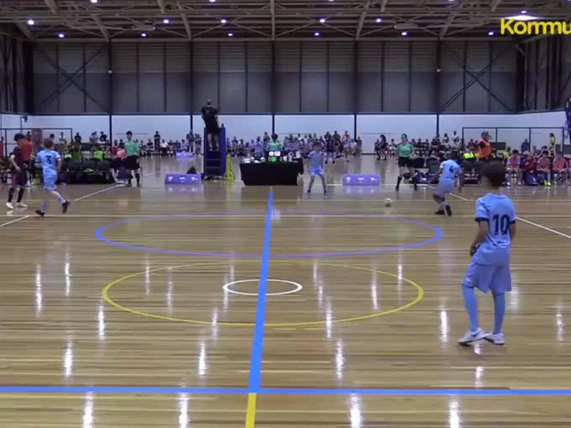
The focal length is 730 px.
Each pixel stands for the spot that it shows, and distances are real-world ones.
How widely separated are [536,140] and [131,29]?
27.9 metres

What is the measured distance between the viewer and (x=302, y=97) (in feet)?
178

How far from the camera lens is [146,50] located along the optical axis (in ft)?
174

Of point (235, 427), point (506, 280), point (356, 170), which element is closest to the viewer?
point (235, 427)

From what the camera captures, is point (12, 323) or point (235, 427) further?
point (12, 323)

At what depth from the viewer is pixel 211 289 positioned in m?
9.39

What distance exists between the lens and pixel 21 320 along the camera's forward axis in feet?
25.5

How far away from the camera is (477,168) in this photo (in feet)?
86.0

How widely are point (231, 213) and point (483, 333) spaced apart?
446 inches

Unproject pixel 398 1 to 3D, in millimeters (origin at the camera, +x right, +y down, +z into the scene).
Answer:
(6318, -11914, 41341)

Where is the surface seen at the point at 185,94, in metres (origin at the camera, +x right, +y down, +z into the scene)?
(-7.35, -8.79, 53.77)

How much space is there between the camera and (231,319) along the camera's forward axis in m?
7.90

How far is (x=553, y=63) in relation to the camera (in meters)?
48.1

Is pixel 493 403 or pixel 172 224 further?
pixel 172 224

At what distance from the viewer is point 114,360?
253 inches

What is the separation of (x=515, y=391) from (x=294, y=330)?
2.41m

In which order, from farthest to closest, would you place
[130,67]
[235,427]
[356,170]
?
[130,67]
[356,170]
[235,427]

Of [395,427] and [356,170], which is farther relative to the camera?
[356,170]

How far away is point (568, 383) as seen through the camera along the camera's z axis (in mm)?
5946

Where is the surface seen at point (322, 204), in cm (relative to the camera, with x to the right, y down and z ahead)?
(100, -26, 2015)

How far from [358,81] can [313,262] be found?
44.2 meters

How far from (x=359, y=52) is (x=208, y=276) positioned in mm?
45706

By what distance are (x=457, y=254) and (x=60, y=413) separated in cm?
822
